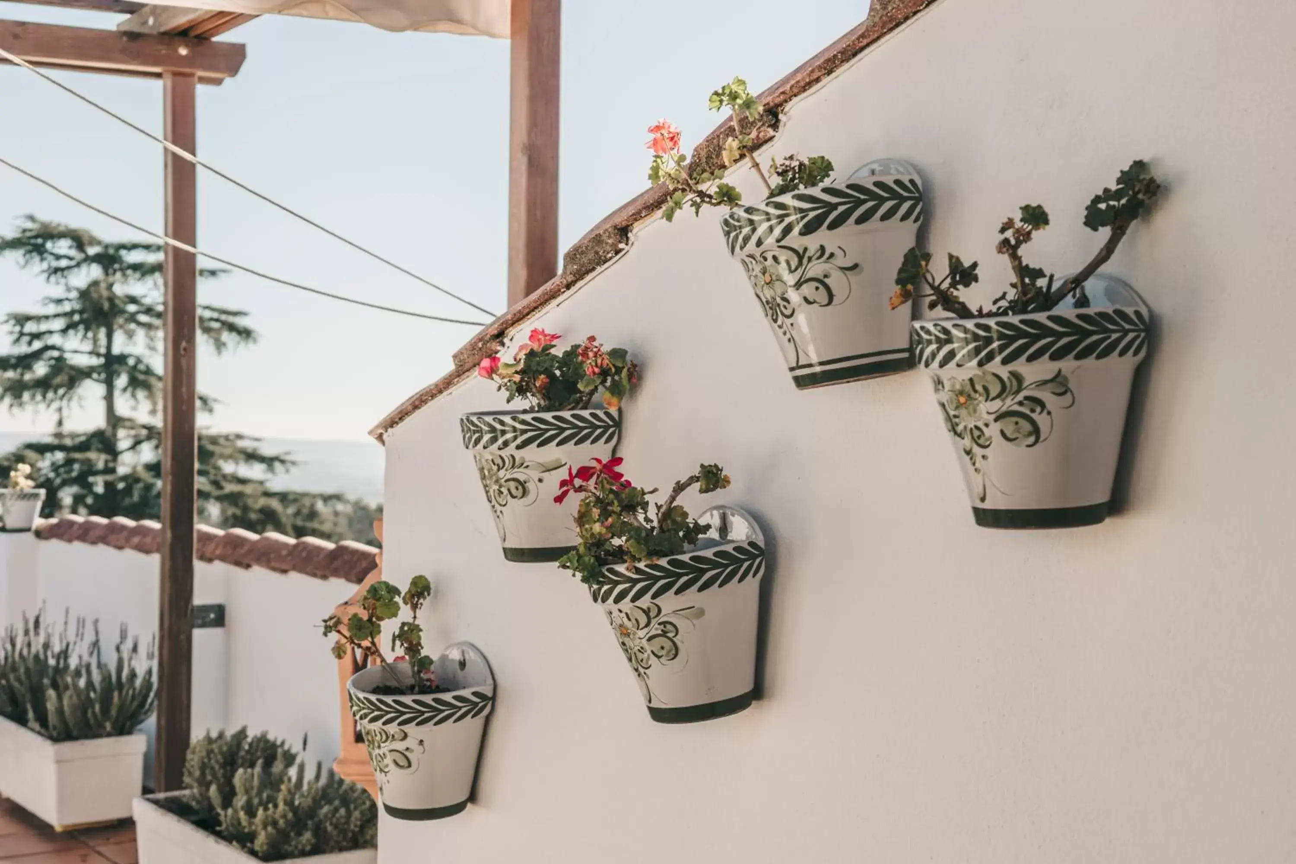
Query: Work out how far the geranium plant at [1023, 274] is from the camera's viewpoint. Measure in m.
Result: I'd say 1.763 meters.
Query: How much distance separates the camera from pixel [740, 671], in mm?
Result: Somewhere near 2178 millimeters.
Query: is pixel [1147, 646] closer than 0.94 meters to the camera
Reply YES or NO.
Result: NO
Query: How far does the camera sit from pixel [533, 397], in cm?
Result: About 251.8 centimeters from the camera.
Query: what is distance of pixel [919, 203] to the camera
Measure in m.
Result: Its depth is about 1.957 meters.
